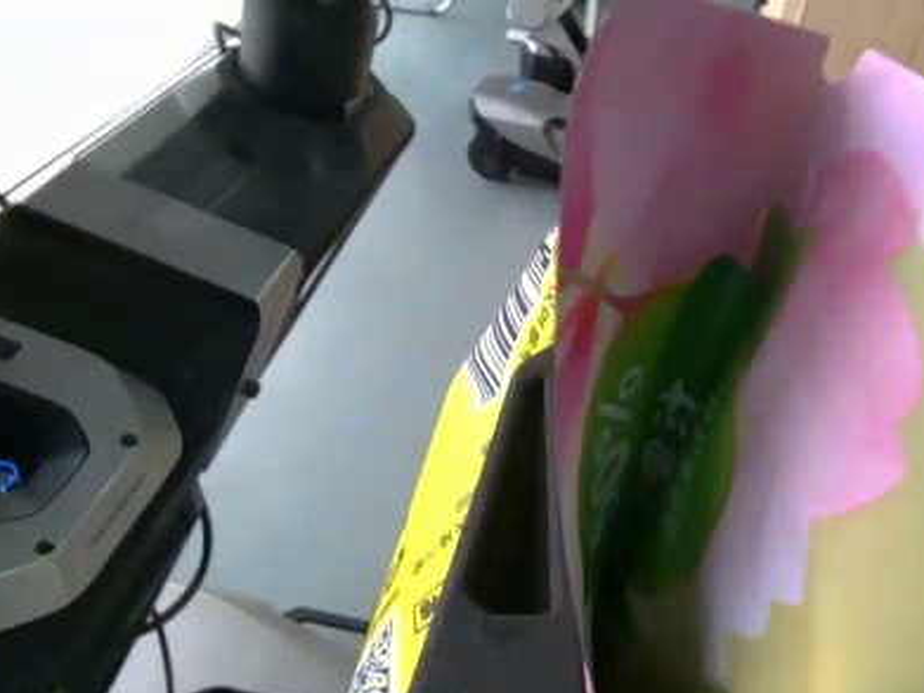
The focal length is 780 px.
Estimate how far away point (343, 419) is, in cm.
150.7
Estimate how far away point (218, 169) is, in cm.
44.7
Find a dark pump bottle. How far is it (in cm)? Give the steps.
Location: (303, 36)
Edge pixels: (239, 60), (369, 60)
Apparent size = 369 − 239 = 130 px
Physical size ≈ 8.0 cm
Distance = focal length × physical size ÷ apparent size = 780 × 8.0 ÷ 130 = 48.0 cm
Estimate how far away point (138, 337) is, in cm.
38.9
